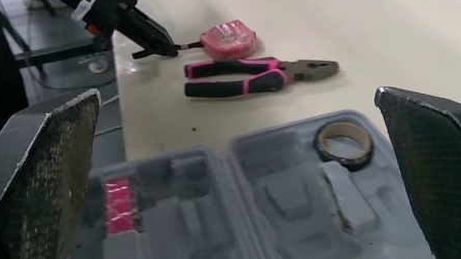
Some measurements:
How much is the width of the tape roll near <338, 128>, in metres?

0.042 metres

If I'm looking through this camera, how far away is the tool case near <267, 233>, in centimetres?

25.3 centimetres

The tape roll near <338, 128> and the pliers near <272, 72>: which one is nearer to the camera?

the tape roll

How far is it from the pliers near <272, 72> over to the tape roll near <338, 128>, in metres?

0.091 metres

